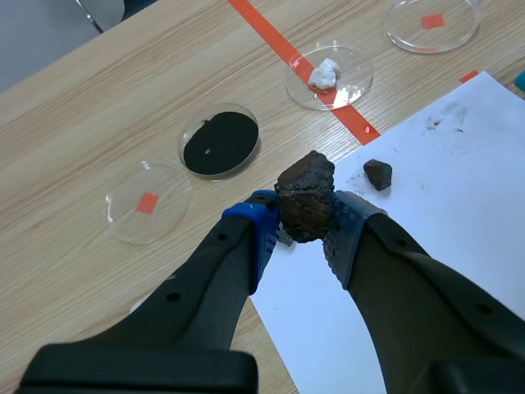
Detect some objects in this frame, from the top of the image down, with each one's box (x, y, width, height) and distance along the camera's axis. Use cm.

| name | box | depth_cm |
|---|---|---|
| clear petri dish | [386, 0, 96, 53] | 34.8 |
| clear petri dish | [285, 40, 87, 71] | 33.9 |
| white crumpled material | [308, 58, 32, 32] | 33.2 |
| white paper sheet | [252, 73, 273, 321] | 26.9 |
| black powder | [183, 112, 75, 63] | 33.8 |
| clear petri dish | [106, 160, 84, 85] | 33.1 |

